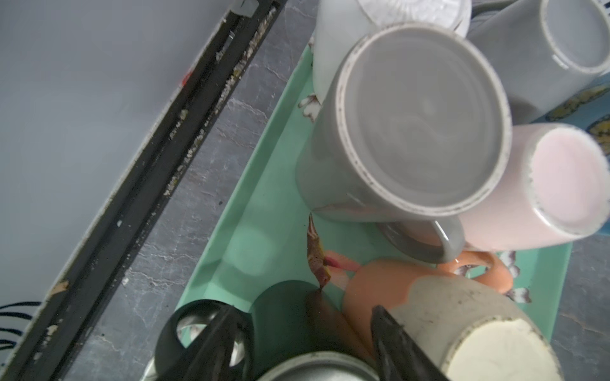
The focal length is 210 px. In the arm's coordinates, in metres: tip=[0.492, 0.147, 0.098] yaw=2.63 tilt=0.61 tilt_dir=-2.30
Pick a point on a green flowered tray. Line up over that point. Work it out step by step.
Green flowered tray: pixel (255, 254)
Spot straight below the gripper: (285, 272)
Error right in the image ≈ -0.025 m
Error up in the image ≈ 0.014 m
Image right, in the arm's axes = (cos(yaw), sin(yaw)) = (cos(2.63), sin(2.63)) = (-0.872, 0.490)
Image up, in the arm's axes = (-sin(yaw), cos(yaw)) = (-0.490, -0.872)
Move = error right × image right + error up × image up = -0.025 × (-0.872, 0.490) + 0.014 × (-0.490, -0.872) = (0.015, -0.024) m
New position = tip + move = (0.492, 0.147) + (0.015, -0.024) = (0.507, 0.123) m
Length of the move = √(0.015² + (-0.024)²) = 0.028 m
Lined up to begin with (within 0.02 m)? 0.028 ≥ 0.02, so no
